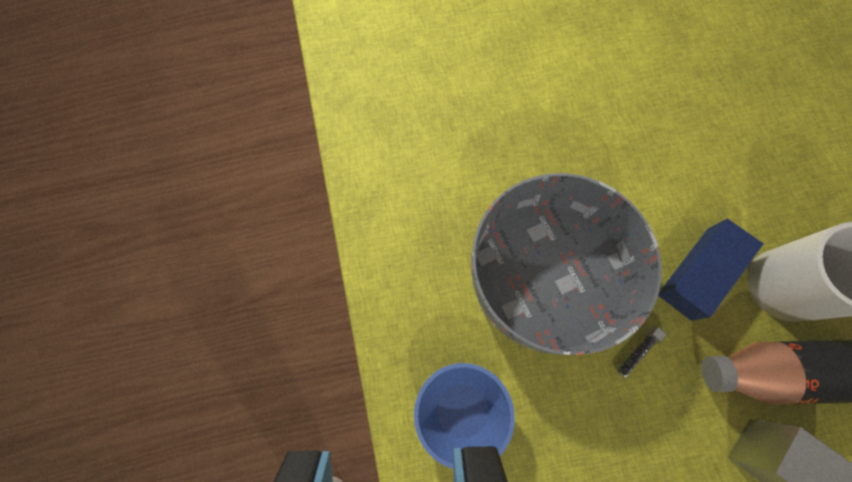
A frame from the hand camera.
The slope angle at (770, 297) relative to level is 89 deg.
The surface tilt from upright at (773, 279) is 1 deg.
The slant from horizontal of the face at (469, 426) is 0 deg.
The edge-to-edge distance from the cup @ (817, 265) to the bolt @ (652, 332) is 0.100 meters.
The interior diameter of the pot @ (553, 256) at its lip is 0.155 meters.
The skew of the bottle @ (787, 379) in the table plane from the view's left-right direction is 1 deg.
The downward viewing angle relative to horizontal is 74 deg.
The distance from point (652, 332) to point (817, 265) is 0.135 meters.
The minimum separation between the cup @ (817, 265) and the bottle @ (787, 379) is 0.018 meters.
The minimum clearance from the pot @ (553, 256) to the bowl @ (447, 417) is 0.035 meters.
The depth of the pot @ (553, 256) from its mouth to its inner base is 0.066 meters.
